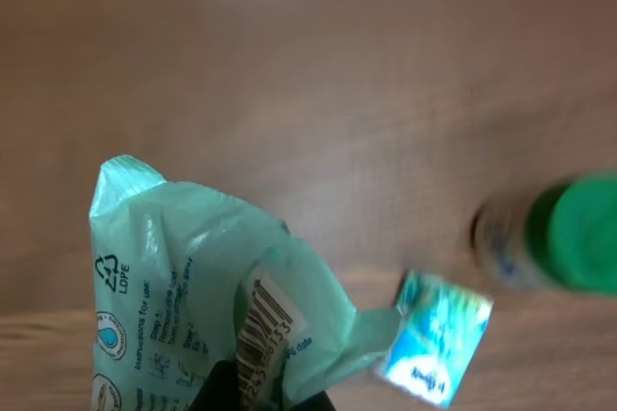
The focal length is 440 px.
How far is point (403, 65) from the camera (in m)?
0.32
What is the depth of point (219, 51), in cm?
31.8
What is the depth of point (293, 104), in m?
0.32
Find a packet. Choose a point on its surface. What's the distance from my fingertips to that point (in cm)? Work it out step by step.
Where the fingertips would meet: at (256, 386), depth ≈ 9.5 cm
Packet: at (445, 310), depth ≈ 27.5 cm
Ahead = object depth − fingertip depth = 27.5 − 9.5 = 18.0 cm
Right of the fingertips ≈ 11.8 cm
Down from the fingertips ≈ 1.6 cm
Distance = √(ahead² + right² + down²) = √(18.0² + 11.8² + 1.6²) = 21.6 cm
